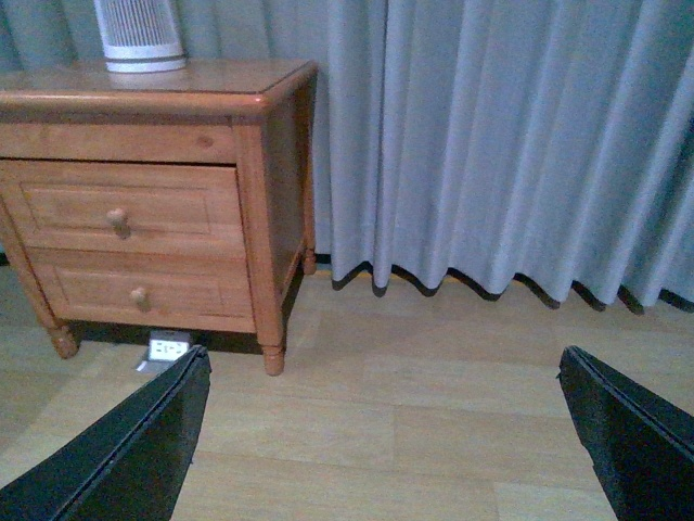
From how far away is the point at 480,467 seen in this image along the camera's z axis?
669 mm

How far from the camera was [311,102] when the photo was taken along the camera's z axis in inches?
32.47

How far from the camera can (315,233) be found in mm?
1029

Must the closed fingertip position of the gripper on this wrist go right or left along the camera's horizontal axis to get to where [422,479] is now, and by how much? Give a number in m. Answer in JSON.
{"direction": "right", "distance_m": 0.106}

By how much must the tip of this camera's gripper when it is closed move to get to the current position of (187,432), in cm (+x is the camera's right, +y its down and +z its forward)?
(-4.1, 1.2, -1.1)

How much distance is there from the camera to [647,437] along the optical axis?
0.246 ft

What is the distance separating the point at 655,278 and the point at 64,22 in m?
1.253

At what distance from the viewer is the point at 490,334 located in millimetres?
933

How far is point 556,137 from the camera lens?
0.799 m

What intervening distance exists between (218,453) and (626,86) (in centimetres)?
89.3

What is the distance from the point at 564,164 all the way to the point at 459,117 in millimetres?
238

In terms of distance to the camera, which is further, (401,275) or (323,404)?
(401,275)

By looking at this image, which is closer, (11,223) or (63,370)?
(11,223)

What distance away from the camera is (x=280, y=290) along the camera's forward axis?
2.413 feet

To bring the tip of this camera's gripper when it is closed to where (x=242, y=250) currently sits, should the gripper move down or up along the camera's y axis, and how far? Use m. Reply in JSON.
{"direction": "up", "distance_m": 0.045}

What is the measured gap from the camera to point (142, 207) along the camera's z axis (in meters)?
0.619

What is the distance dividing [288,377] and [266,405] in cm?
7.5

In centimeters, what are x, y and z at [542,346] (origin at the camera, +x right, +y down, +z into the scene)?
(40.8, 17.0, 89.8)

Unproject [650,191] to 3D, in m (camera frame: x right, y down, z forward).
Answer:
(0.540, -0.132, 0.763)

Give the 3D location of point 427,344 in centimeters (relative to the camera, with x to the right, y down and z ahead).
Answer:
(16.9, 16.6, 90.7)

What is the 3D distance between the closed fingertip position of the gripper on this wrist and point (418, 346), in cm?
82.8

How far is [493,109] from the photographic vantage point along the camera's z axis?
794 mm

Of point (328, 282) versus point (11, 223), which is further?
point (328, 282)

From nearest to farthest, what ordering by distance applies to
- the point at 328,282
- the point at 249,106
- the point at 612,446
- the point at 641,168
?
1. the point at 612,446
2. the point at 249,106
3. the point at 641,168
4. the point at 328,282

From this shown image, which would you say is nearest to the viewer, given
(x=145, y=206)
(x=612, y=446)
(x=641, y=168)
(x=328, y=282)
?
(x=612, y=446)

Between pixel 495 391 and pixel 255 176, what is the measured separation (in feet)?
1.893

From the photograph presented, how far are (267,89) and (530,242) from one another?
2.178ft
